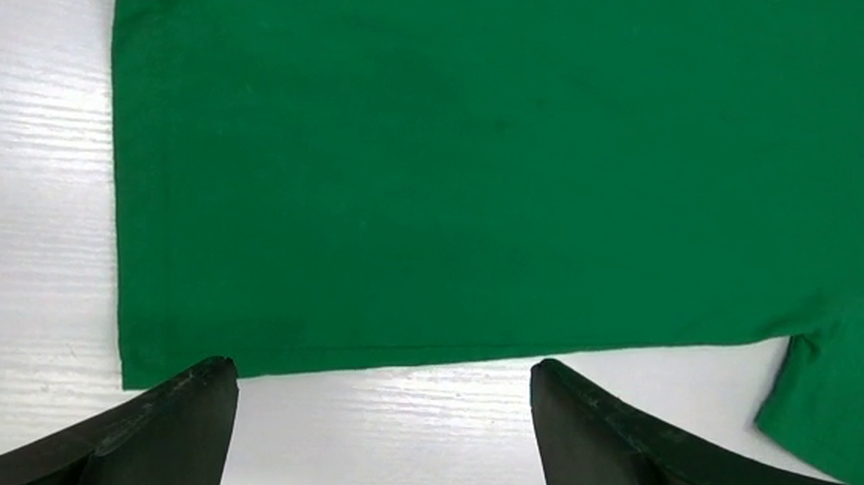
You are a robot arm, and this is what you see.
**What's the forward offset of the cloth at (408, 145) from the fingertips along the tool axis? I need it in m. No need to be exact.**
0.15m.

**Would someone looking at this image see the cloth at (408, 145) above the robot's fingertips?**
Yes.

